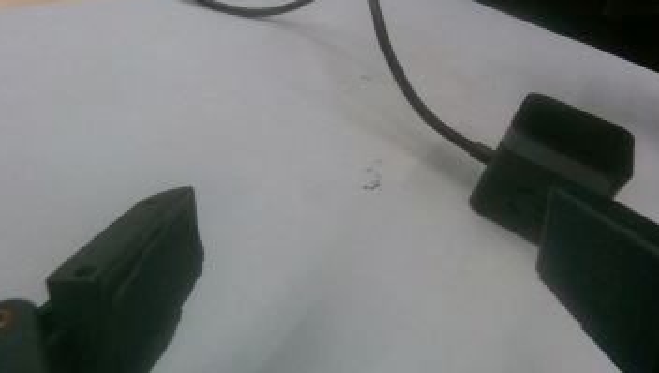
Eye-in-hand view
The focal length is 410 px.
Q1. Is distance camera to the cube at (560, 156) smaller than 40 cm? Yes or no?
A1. yes

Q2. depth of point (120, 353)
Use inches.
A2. 2.5 in

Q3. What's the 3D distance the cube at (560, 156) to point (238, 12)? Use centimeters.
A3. 30.5 cm

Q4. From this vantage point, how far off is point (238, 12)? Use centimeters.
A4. 37.5 cm

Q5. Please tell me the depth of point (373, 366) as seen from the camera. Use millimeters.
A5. 162 mm

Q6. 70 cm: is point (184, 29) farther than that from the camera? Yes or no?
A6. no

